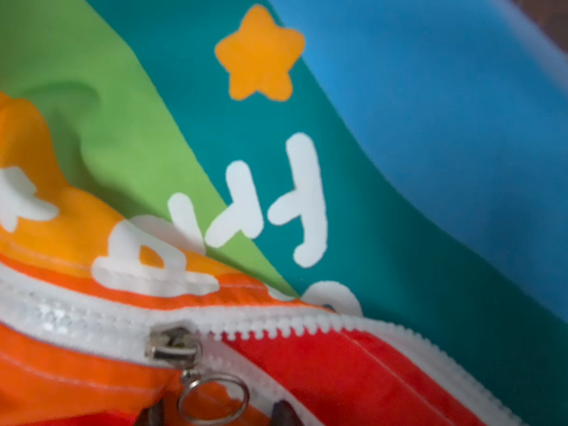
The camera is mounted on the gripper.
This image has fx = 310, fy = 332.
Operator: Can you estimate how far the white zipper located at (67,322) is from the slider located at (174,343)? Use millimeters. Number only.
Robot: 28
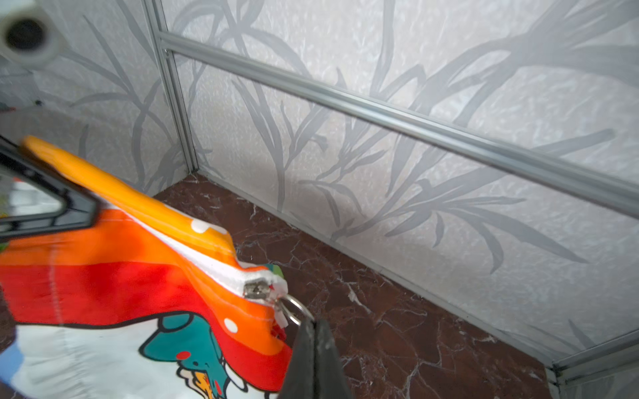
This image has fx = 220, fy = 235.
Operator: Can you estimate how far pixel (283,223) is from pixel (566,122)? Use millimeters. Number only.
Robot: 623
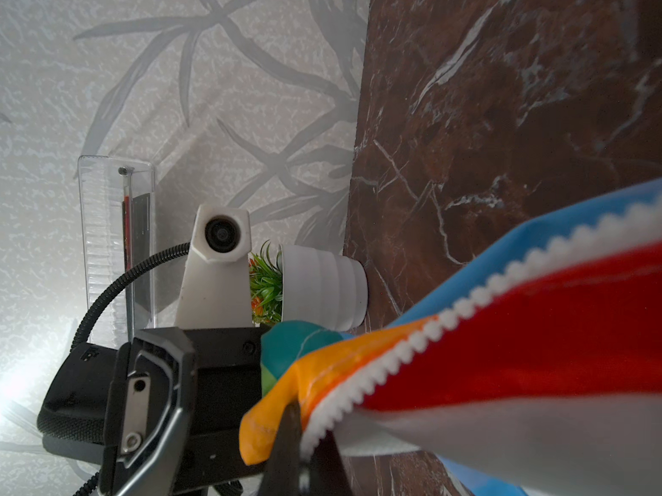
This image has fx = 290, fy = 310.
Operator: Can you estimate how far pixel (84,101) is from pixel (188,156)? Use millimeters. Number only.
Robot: 165
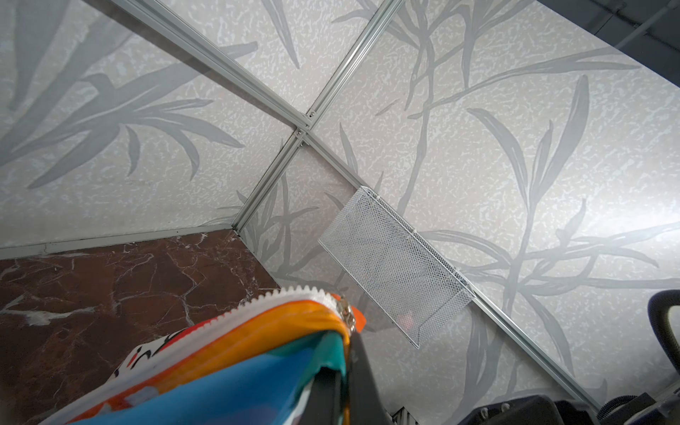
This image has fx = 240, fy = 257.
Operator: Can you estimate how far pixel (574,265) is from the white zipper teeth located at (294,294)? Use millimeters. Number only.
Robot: 730
